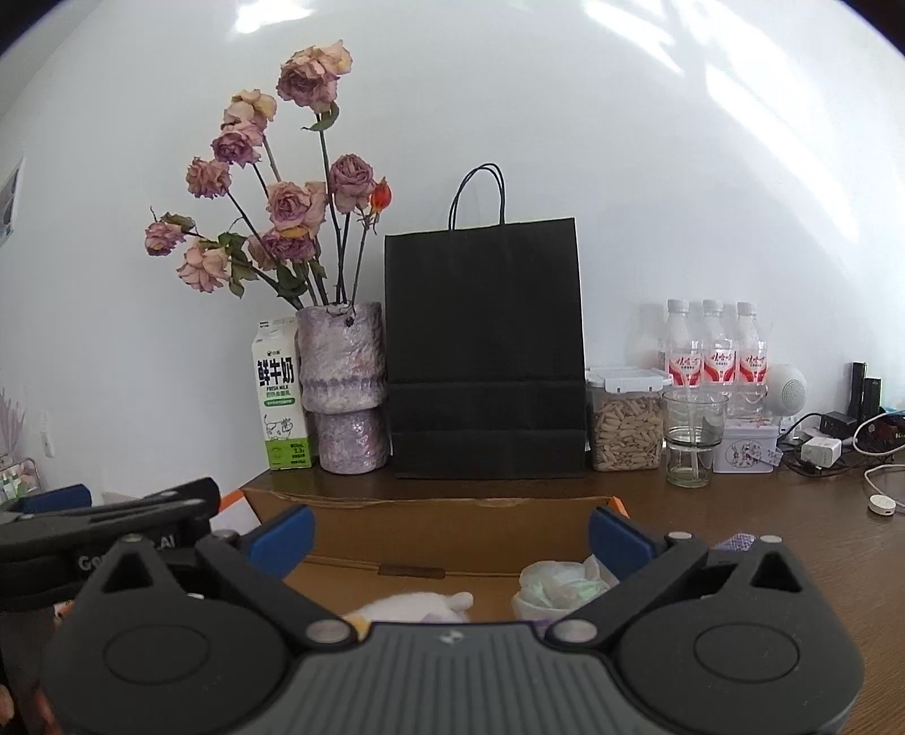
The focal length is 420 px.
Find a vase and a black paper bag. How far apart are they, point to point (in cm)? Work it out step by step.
Vase: pixel (353, 442), depth ≈ 58.8 cm
Black paper bag: pixel (485, 348), depth ≈ 52.2 cm
Offset in the image plane ≈ 22.0 cm
Depth offset = 58.8 - 52.2 = 6.6 cm
Straight-line distance = √(offset in the image plane² + depth offset²) = √(22.0² + 6.6²) = 23.0 cm
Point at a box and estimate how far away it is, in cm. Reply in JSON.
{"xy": [749, 440], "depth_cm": 45.2}
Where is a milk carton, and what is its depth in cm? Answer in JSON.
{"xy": [287, 442], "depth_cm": 61.5}
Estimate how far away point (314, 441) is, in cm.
64.7
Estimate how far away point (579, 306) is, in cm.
47.4
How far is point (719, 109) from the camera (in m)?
0.465
